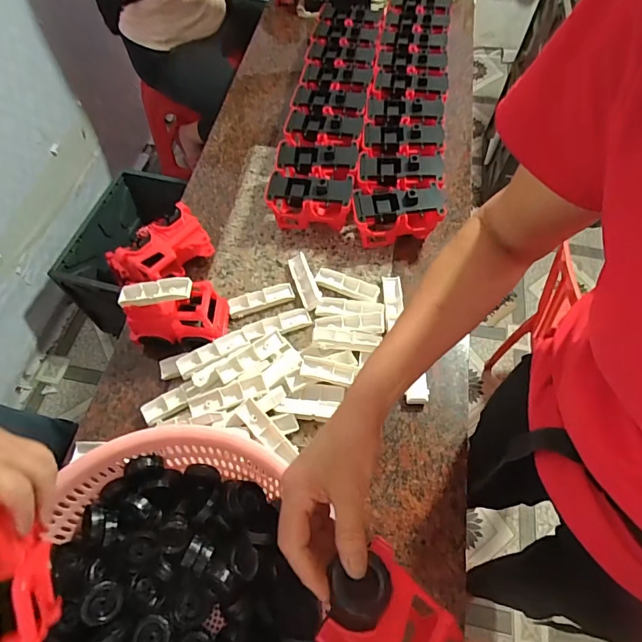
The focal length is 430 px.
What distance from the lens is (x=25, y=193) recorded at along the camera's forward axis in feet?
4.075

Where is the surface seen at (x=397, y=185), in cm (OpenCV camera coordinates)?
(13.7, -24.4, 78.1)

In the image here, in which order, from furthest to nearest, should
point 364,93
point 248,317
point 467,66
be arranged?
point 467,66
point 364,93
point 248,317

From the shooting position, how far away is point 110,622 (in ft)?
1.627

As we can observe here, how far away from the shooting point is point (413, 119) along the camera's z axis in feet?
2.776

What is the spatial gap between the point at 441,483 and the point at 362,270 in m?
0.379

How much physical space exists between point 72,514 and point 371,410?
42.6 centimetres

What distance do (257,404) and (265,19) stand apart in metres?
1.124

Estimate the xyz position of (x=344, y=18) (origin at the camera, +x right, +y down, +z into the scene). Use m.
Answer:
(0.055, -0.712, 1.023)

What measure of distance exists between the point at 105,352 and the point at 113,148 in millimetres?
857

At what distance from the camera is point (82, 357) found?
4.632ft

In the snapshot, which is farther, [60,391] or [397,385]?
[60,391]

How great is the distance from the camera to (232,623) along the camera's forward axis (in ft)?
1.634

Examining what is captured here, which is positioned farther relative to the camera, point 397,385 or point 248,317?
point 248,317

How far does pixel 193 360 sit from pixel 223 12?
1.085 metres

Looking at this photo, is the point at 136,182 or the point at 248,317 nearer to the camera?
the point at 248,317

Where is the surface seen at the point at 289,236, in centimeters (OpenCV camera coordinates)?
(-6.1, -16.1, 83.0)

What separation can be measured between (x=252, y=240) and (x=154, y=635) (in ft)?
2.030

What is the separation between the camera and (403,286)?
780mm

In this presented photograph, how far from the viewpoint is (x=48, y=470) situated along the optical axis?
0.395 metres

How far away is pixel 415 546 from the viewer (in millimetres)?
567

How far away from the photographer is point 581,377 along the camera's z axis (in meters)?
0.324

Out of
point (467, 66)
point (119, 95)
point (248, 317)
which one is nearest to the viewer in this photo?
point (248, 317)
